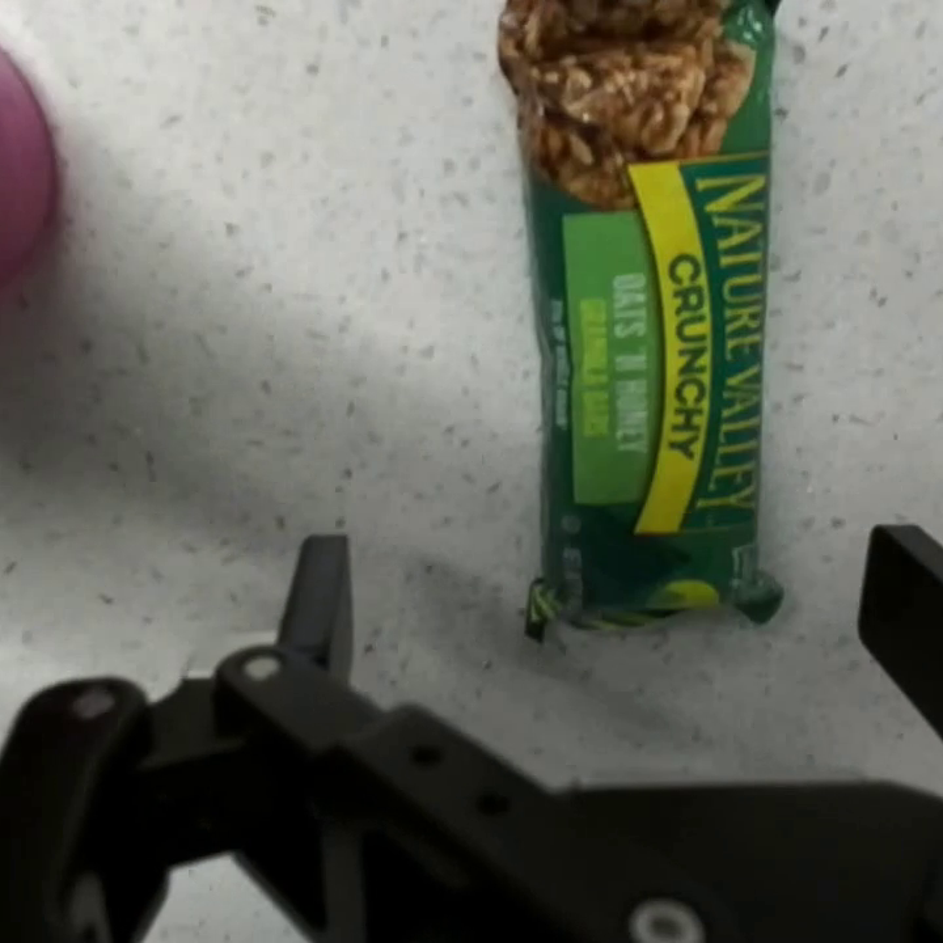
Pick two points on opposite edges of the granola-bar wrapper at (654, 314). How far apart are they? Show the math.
Actual span ≈ 3.8 cm
Endpoints: (538, 316), (765, 313)
Span in the image = √((765 - 538)² + (316 - 313)²) = 227 px
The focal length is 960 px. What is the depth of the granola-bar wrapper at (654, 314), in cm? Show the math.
Depth = focal length · actual span / span in the image = 960 · 3.8 / 227 = 16.1 cm
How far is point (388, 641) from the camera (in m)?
0.21
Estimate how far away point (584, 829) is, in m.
0.08
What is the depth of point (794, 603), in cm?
20.8
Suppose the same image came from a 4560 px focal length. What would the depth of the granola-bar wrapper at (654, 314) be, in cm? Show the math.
Depth = focal length · actual span / span in the image = 4560 · 3.8 / 227 = 76.3 cm
